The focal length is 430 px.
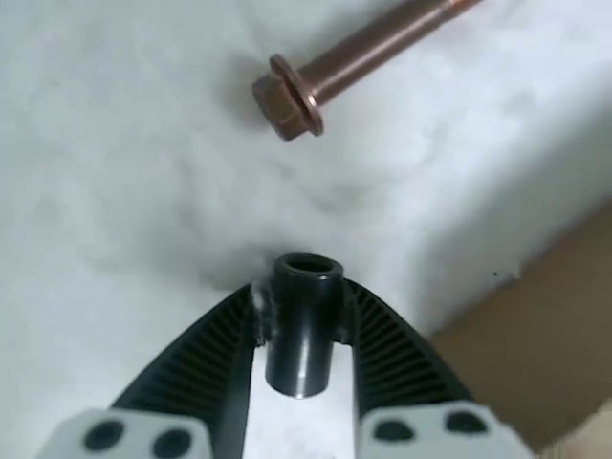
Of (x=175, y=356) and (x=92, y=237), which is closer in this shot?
(x=175, y=356)

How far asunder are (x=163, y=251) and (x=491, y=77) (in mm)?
119

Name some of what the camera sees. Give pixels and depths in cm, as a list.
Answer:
- black sleeve (304,337): 12.3 cm
- copper bolt (316,81): 11.7 cm

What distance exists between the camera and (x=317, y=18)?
12.5 centimetres

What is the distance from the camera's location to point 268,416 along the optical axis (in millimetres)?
167

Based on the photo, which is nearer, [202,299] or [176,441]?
[176,441]

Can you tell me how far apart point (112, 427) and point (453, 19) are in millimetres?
136

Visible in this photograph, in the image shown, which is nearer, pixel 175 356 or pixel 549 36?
pixel 175 356

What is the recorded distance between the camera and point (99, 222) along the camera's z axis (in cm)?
13.3

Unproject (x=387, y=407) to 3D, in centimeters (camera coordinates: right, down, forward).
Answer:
(1.4, 3.5, 8.4)

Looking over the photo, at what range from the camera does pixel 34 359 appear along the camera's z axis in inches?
5.70

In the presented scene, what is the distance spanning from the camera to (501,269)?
0.517 ft

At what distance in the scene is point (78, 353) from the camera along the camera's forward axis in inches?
5.75

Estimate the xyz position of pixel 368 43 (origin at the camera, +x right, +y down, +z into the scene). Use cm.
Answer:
(1.5, -5.0, 11.7)

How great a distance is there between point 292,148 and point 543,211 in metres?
0.092

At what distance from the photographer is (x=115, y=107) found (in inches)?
4.90

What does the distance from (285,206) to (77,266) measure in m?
0.068

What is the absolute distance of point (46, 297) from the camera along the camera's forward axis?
0.454 feet
